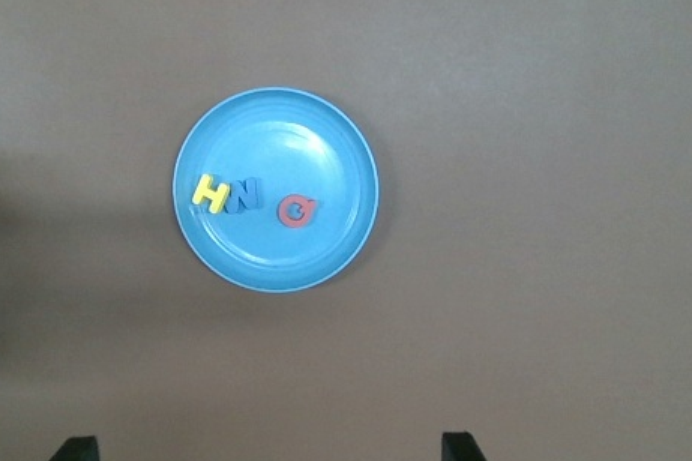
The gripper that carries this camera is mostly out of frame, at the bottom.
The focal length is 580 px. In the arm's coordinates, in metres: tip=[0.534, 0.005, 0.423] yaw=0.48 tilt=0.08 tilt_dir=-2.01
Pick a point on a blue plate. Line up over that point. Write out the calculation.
Blue plate: pixel (332, 253)
Going straight down, the gripper lands at: (323, 220)
Offset right in the picture ≈ 0.008 m
Offset up in the picture ≈ -0.031 m
Picture right, in the arm's axes = (cos(yaw), sin(yaw)) = (cos(0.48), sin(0.48)) = (0.887, 0.462)
Picture up, in the arm's axes = (-sin(yaw), cos(yaw)) = (-0.462, 0.887)
Move = offset right · picture right + offset up · picture up = 0.008 · (0.887, 0.462) + (-0.031) · (-0.462, 0.887) = (0.021, -0.024) m
Target = tip + move = (0.534, 0.005) + (0.021, -0.024) = (0.555, -0.019) m
Length of the move = √(0.021² + (-0.024)²) = 0.032 m
Lined up already (within 0.02 m)? 0.032 ≥ 0.02, so no
